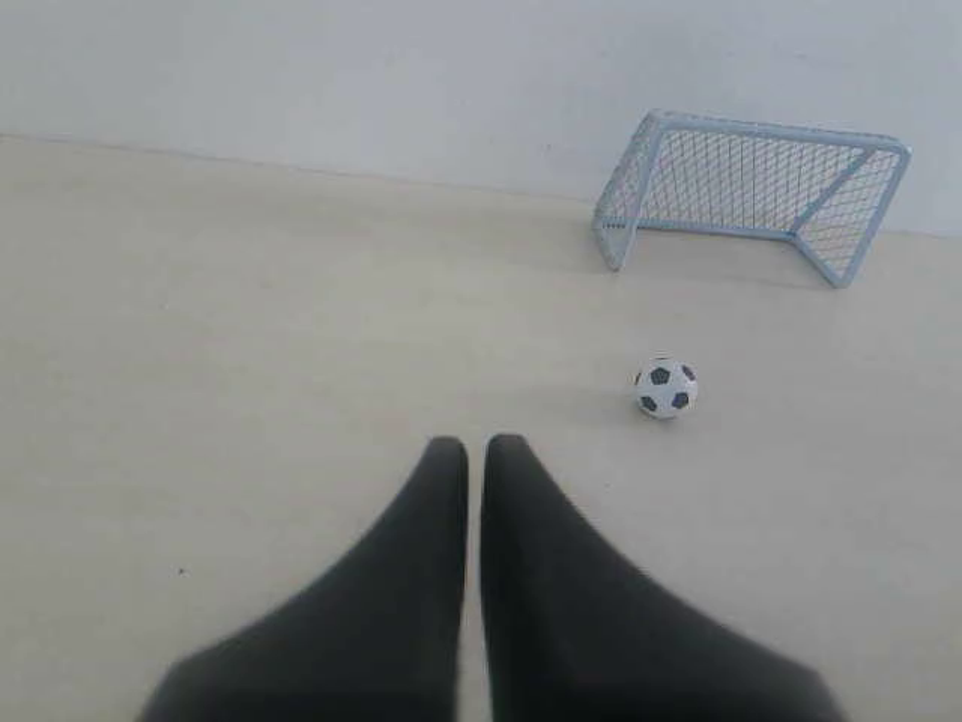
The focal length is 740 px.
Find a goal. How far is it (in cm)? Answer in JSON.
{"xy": [753, 190], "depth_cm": 66.0}
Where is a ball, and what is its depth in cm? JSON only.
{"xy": [665, 387], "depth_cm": 41.7}
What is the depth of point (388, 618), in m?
0.065
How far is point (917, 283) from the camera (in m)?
0.635
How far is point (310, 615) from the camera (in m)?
0.065
